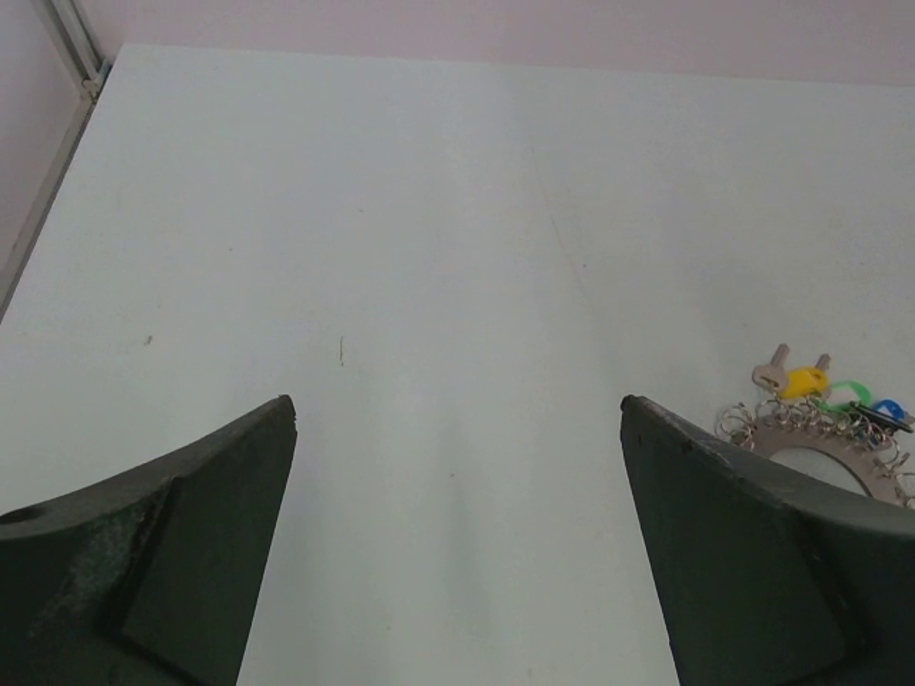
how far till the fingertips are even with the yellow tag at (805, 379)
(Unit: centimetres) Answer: 18.1 centimetres
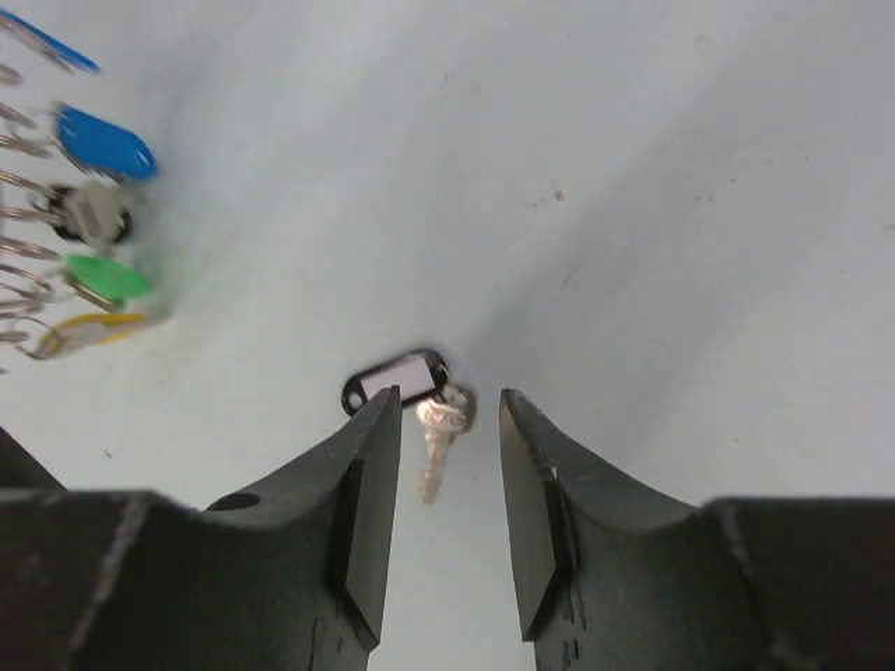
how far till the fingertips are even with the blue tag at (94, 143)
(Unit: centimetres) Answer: 11.2 centimetres
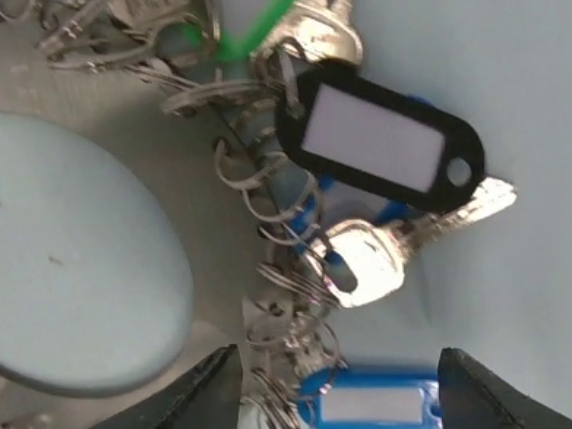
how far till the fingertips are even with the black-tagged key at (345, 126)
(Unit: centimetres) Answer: 3.0 centimetres
